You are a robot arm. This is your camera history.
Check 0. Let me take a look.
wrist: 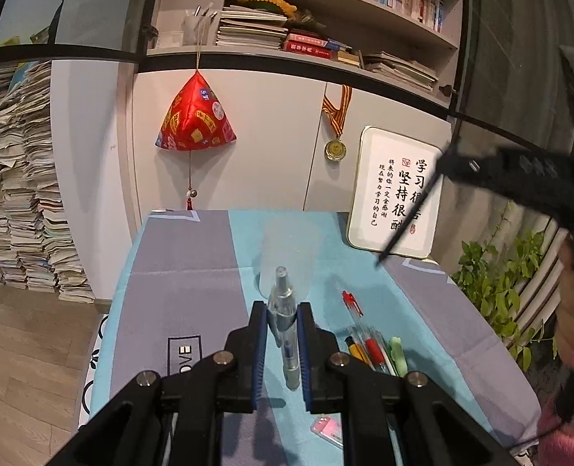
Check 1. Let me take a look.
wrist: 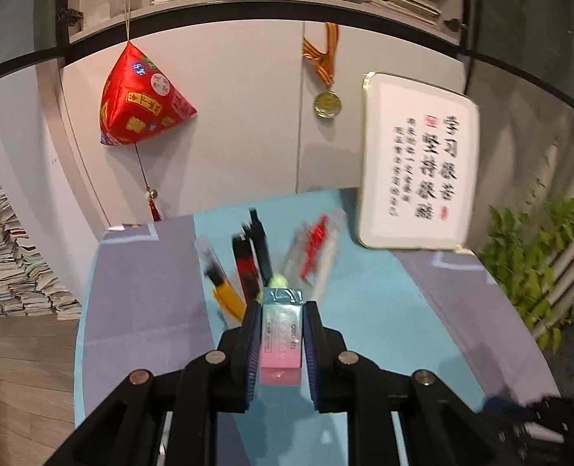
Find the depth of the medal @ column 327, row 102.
Close to 20.2 in.
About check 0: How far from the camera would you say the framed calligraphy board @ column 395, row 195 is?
It's roughly 18.0 in from the lens.
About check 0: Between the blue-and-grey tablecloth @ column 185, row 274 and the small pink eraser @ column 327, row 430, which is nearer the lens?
The nearer one is the small pink eraser.
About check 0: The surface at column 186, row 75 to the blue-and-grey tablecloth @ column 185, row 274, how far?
I get 19.9 in.
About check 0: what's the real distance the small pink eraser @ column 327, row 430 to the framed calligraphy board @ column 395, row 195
My estimate is 16.4 in.
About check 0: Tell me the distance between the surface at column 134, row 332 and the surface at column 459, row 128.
My estimate is 44.9 in.
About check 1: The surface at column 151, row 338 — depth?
Around 8.9 in.
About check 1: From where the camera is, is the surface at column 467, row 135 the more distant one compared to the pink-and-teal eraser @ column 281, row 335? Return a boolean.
True
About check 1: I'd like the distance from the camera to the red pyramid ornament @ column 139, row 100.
Somewhere near 11.9 in.
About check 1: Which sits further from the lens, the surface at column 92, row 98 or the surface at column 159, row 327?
That's the surface at column 92, row 98.
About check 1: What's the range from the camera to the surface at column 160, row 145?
Roughly 18.9 in.
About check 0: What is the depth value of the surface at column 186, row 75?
20.3 in.
